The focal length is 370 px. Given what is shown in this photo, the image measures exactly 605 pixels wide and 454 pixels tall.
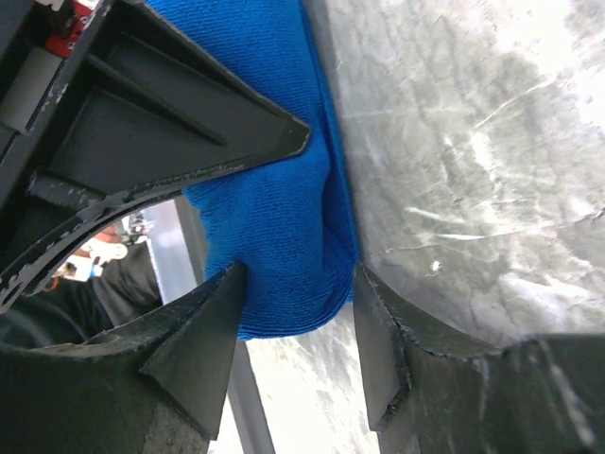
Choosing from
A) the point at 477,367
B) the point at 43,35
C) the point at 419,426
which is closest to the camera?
the point at 477,367

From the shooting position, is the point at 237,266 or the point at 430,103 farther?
the point at 237,266

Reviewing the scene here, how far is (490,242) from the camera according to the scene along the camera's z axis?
0.357 feet

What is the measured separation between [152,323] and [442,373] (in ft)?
0.220

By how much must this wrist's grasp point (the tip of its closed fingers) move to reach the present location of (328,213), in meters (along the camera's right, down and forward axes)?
(0.014, -0.024, 0.017)

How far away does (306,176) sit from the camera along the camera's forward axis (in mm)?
146

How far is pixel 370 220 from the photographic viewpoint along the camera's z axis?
0.154m

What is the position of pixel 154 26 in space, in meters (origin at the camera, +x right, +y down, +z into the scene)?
(-0.049, -0.063, 0.117)

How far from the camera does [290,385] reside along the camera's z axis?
272 millimetres

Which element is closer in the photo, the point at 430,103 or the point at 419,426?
the point at 419,426

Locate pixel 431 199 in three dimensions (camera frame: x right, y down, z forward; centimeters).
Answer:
(4.1, -0.9, 12.4)

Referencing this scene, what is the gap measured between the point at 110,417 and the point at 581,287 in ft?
0.343

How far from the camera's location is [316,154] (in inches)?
5.91

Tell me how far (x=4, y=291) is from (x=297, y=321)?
9.3 cm

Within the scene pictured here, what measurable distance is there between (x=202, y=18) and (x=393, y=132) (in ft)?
0.261

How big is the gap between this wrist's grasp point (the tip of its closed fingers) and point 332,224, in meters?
0.030

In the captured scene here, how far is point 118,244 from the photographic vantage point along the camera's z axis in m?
0.944

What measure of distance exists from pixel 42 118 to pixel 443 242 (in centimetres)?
12.4

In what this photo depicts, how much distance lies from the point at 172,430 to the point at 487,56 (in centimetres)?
11.7

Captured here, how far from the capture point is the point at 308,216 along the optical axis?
0.475 feet

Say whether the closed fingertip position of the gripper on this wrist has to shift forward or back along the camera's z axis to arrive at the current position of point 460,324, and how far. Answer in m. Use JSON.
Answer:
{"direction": "back", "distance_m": 0.024}

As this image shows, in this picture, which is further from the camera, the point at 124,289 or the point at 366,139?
the point at 124,289

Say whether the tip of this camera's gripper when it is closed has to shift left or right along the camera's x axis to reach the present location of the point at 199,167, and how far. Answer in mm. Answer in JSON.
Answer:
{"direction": "left", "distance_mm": 33}

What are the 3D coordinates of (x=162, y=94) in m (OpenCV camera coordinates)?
(-0.050, -0.045, 0.126)

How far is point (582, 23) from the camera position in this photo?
7.9 centimetres

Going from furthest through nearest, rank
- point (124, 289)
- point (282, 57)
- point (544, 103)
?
point (124, 289)
point (282, 57)
point (544, 103)

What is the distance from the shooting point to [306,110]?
0.149 metres
